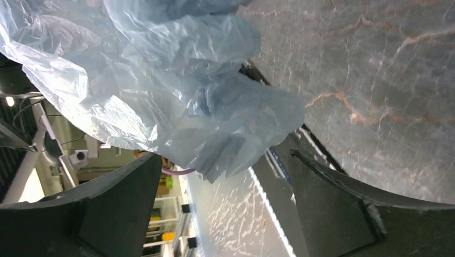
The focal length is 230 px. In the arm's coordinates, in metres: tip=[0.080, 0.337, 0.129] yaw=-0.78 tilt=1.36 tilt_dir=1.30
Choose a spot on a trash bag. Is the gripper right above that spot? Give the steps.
Trash bag: at (131, 61)
Spot straight below the gripper: (356, 156)
Offset right in the picture ≈ 0.023 m (as if seen from straight overhead; perspective puts the point's pixel left of the landing spot)
Offset up in the picture ≈ 0.044 m
Picture right, in the arm's axes = (cos(yaw), sin(yaw)) = (cos(-0.78), sin(-0.78)) = (0.711, -0.703)
Picture up, in the arm's axes = (-sin(yaw), cos(yaw)) = (0.703, 0.711)
Move = offset right × picture right + offset up × picture up = 0.023 × (0.711, -0.703) + 0.044 × (0.703, 0.711) = (0.047, 0.015) m
Goal = tip + move = (0.080, 0.337) + (0.047, 0.015) = (0.127, 0.352) m
Length of the move = √(0.047² + 0.015²) = 0.049 m
Lined up (within 0.02 m)? 0.049 ≥ 0.02, so no
